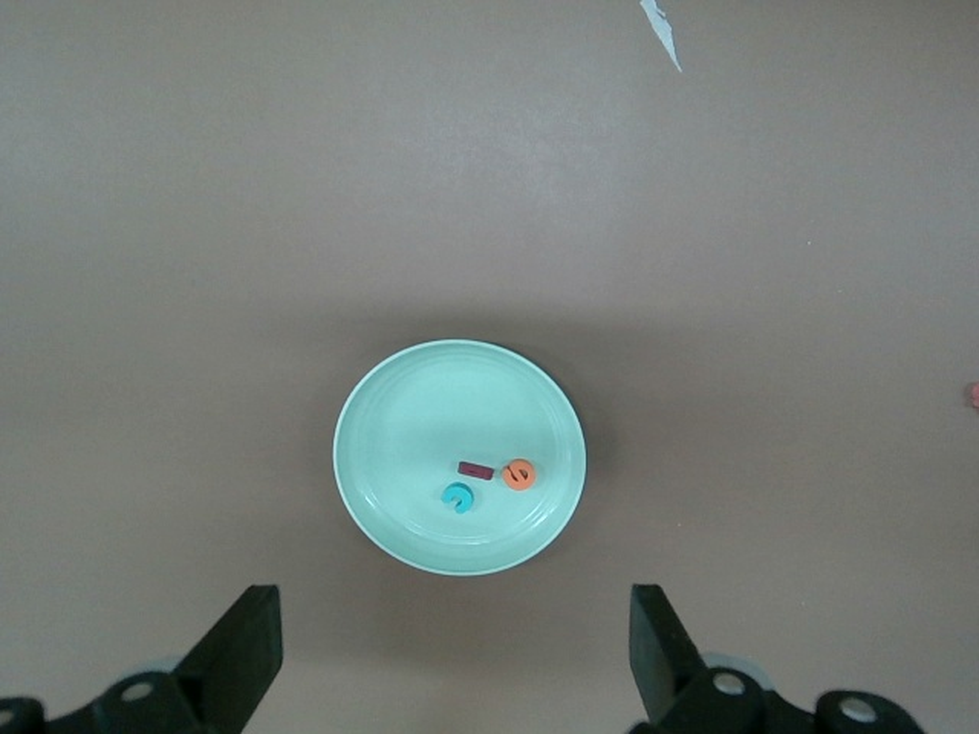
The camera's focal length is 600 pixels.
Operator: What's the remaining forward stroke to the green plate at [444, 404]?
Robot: Moving straight along its axis, the tool tip reaches the level of the green plate at [444, 404] after 12 inches.
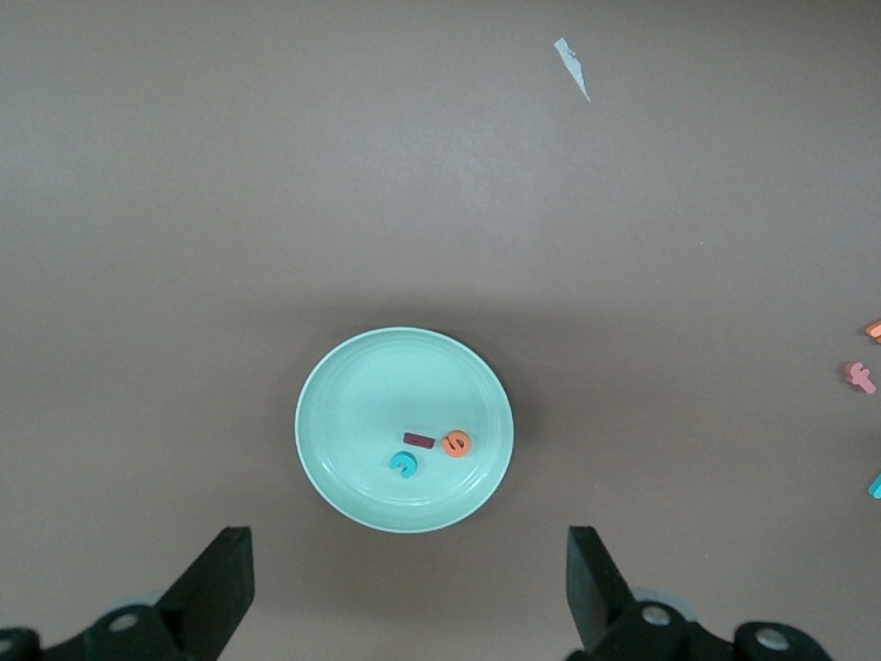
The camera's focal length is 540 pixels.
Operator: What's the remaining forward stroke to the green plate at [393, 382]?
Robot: Moving straight along its axis, the tool tip reaches the level of the green plate at [393, 382] after 13 inches.
